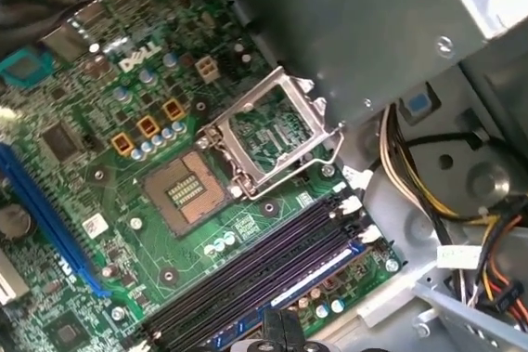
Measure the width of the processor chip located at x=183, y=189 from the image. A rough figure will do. 4 cm
